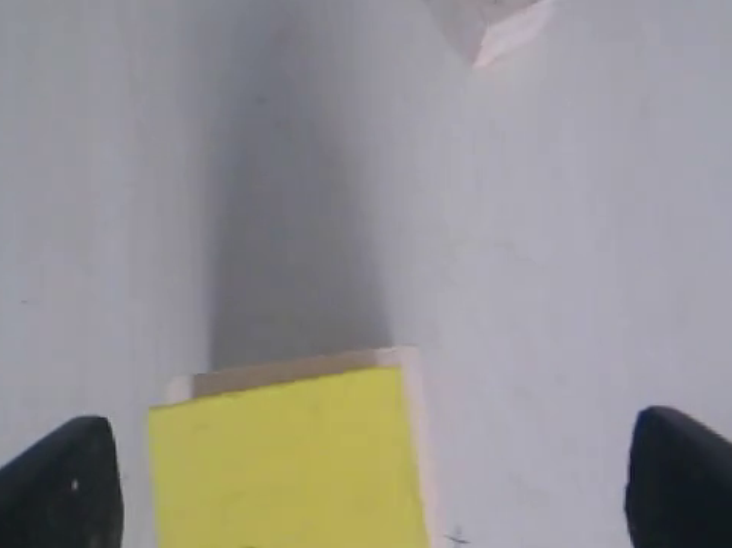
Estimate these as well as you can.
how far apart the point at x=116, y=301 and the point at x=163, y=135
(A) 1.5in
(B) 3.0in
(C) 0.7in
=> (B) 3.0in
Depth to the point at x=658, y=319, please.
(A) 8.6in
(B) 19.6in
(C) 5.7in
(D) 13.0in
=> (D) 13.0in
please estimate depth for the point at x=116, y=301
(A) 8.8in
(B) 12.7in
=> (B) 12.7in
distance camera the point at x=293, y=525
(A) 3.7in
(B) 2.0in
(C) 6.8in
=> (C) 6.8in
